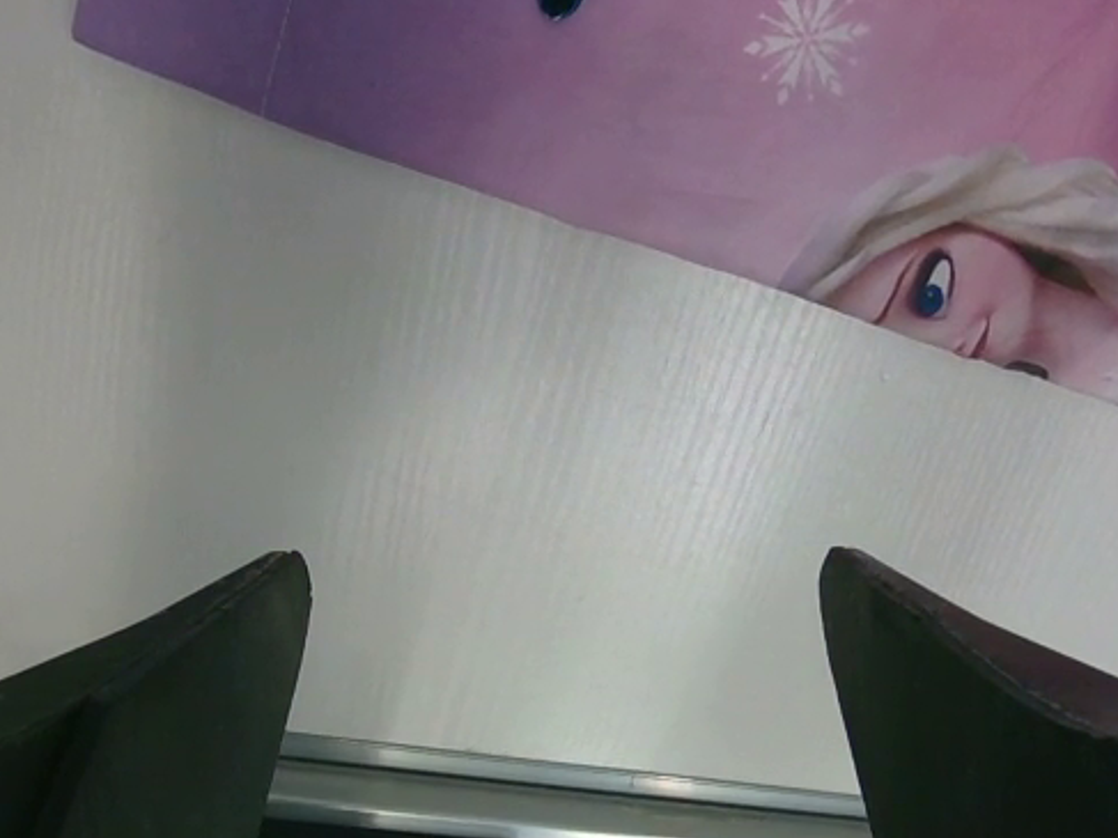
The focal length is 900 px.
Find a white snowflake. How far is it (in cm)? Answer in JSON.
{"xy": [806, 40], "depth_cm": 24.9}
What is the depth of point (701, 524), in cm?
30.1
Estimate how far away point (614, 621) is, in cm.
31.0
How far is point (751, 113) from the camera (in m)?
0.254
